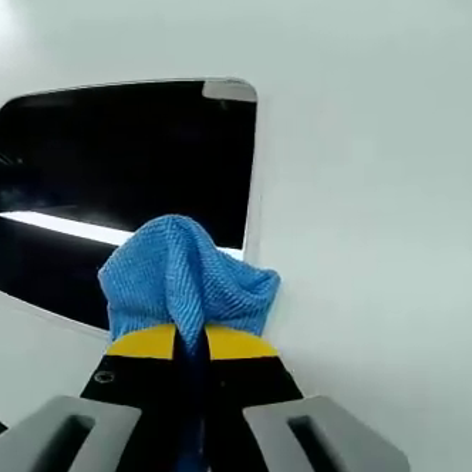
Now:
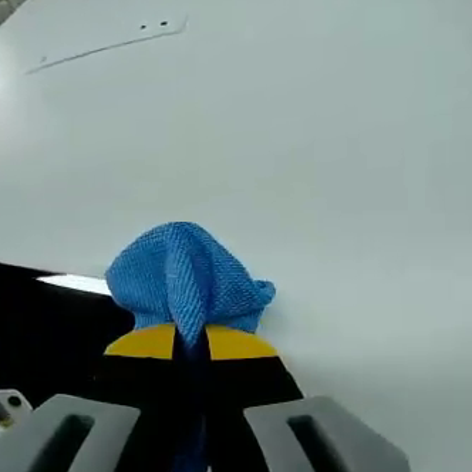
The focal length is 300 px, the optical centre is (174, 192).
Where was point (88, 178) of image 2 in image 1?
[135, 22]
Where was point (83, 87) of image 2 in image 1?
out of view
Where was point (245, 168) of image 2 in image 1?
[296, 17]
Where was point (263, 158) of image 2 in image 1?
[312, 14]
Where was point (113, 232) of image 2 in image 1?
[162, 55]
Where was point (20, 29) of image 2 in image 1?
out of view
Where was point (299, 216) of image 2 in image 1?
[351, 53]
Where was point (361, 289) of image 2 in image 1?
[419, 118]
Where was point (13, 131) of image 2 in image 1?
[46, 6]
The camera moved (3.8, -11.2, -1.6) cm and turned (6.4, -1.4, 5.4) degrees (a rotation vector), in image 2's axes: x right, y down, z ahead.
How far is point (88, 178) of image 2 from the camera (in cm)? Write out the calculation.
In image 1: (135, 22)
Lens distortion: too large to triangulate
Estimated depth ≈ 27.8 cm
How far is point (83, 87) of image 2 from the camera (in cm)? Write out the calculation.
In image 1: out of view, so can't triangulate
Estimated depth ≈ 36.2 cm
